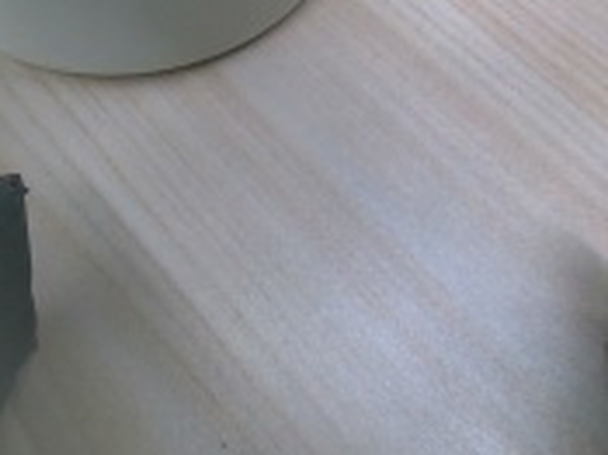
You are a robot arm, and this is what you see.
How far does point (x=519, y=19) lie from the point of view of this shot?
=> about 0.131 metres
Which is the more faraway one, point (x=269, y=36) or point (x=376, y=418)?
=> point (x=269, y=36)
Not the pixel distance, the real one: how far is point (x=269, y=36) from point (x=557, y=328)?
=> about 0.065 metres
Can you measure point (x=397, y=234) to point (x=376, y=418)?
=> about 0.027 metres
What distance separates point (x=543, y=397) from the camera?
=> about 0.105 metres
